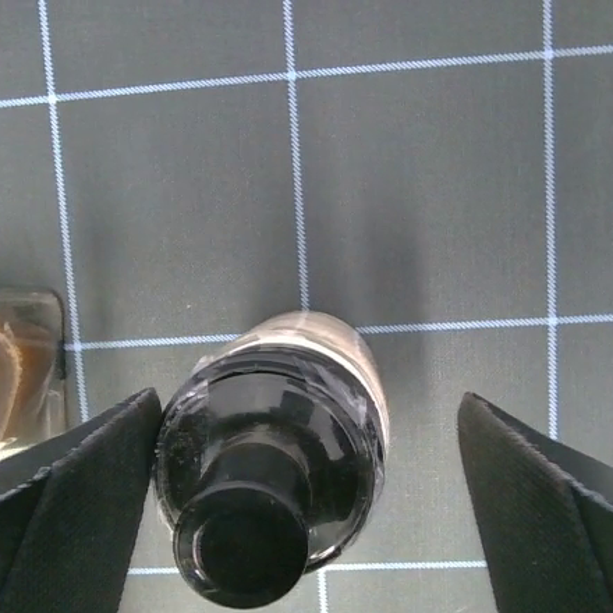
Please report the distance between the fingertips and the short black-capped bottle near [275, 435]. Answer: That's about 3.2 cm.
